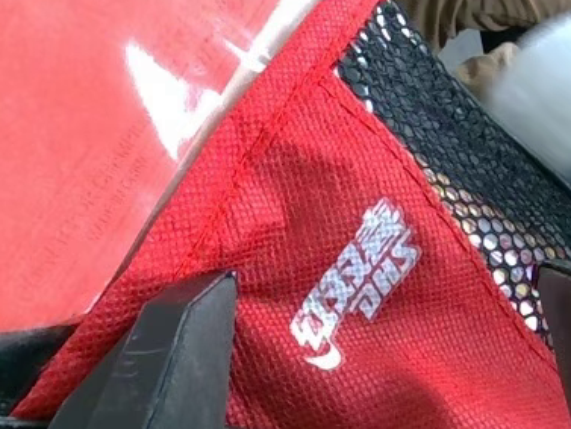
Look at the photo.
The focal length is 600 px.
the surface at <243, 58> to the surface at <29, 338> dist: 0.065 metres
sensor-to-surface at <529, 222> distance: 0.153 metres
est. distance the surface at <317, 259> to the surface at <115, 99>: 0.047 metres
the surface at <115, 99> camera distance: 0.102 metres
camera-to-surface at <264, 285> distance: 0.110 metres
the surface at <243, 58> depth: 0.119 metres
